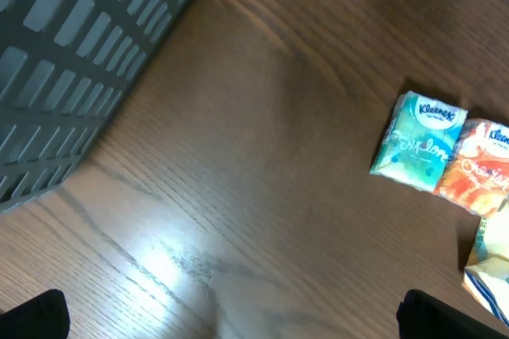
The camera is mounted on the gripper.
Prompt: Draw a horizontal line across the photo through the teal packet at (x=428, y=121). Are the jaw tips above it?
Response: No.

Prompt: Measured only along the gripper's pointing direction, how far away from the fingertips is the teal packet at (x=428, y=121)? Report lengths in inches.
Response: Roughly 8.2 inches ahead of the tips.

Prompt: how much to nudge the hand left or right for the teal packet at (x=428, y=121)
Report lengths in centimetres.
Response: That's 16.4 centimetres to the right.

